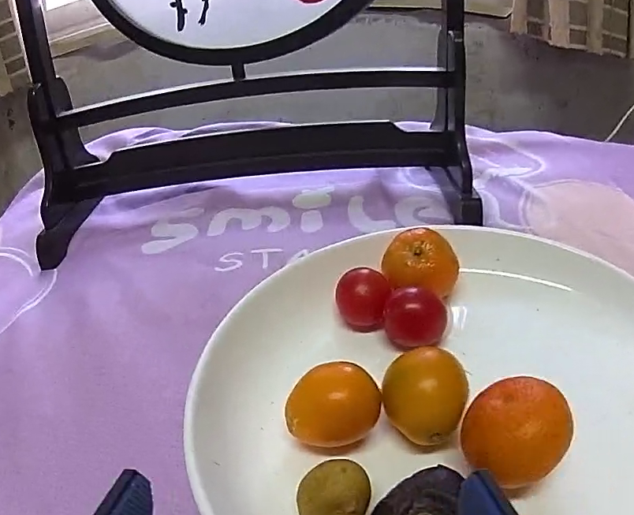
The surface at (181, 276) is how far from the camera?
approximately 311 mm

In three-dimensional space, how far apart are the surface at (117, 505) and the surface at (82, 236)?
approximately 360 mm

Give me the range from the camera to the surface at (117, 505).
approximately 87 mm

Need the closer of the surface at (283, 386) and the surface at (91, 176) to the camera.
the surface at (283, 386)

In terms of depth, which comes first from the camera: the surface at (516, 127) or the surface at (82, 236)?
the surface at (82, 236)

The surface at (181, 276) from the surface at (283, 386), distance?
approximately 126 mm

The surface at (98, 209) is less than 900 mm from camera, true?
yep

